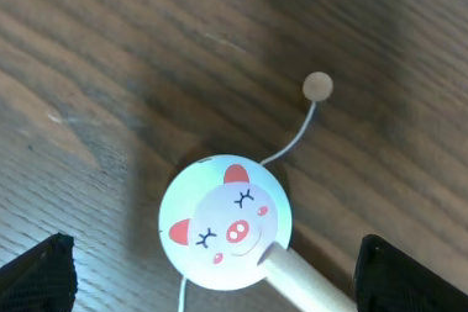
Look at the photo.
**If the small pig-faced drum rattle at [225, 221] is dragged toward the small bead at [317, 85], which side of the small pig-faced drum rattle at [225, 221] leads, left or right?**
Right

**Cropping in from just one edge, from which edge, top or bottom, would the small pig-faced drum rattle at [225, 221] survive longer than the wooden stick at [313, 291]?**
Bottom

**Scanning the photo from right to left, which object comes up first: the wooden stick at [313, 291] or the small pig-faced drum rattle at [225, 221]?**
The wooden stick

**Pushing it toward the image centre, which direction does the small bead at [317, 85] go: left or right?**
Left

